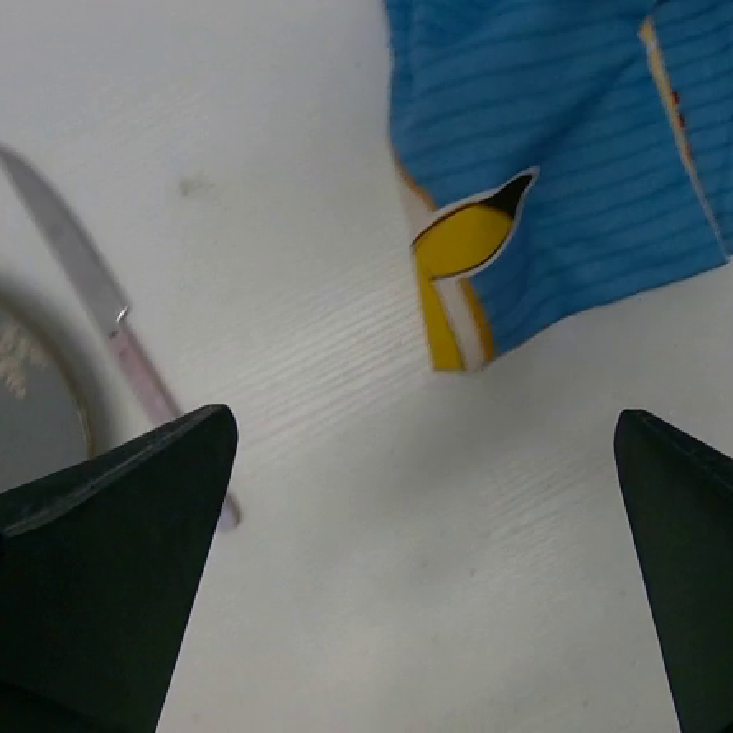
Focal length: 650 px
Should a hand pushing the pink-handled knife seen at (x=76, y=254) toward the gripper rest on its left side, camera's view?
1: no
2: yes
2
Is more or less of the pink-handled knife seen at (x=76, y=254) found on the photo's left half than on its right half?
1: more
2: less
1
